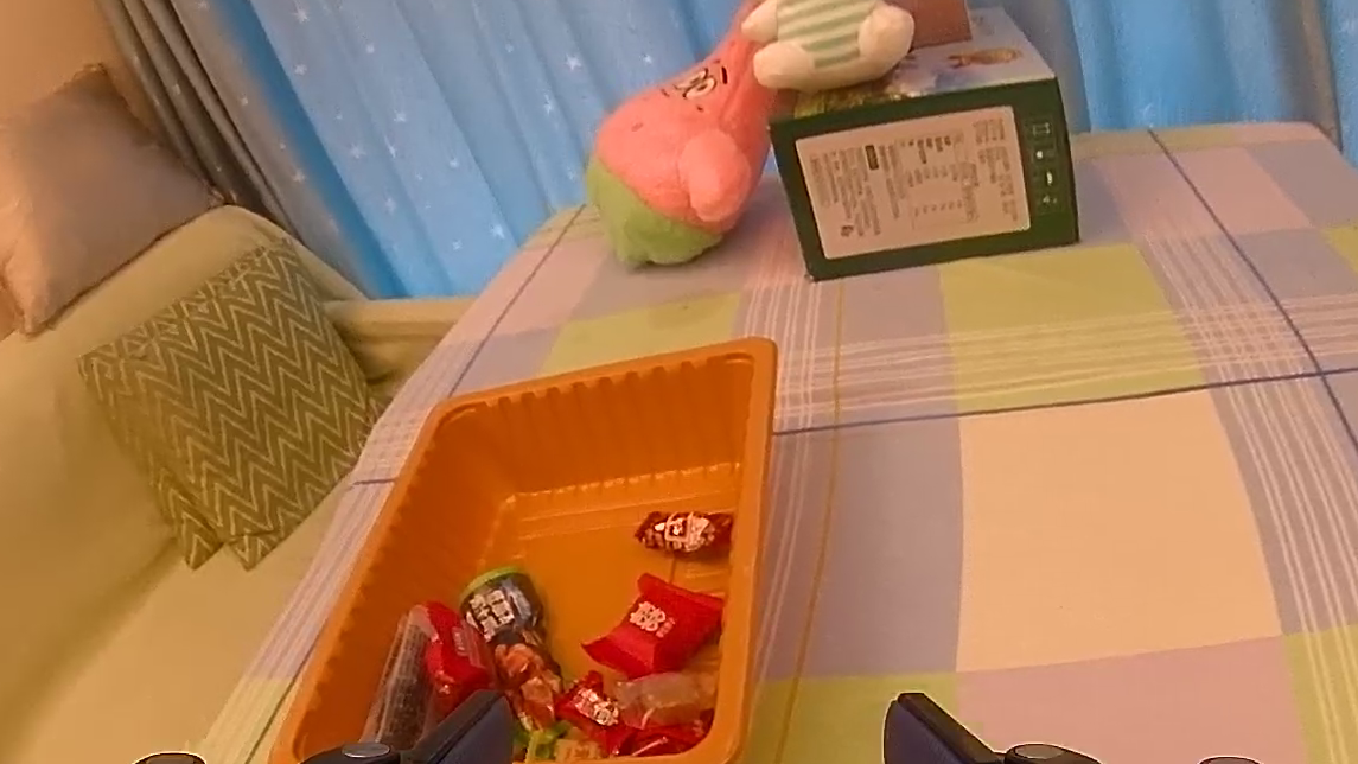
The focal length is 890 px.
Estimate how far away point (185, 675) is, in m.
1.057
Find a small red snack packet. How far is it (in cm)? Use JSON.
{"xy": [671, 621], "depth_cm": 39.8}
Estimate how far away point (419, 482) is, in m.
0.481
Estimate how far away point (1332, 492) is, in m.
0.355
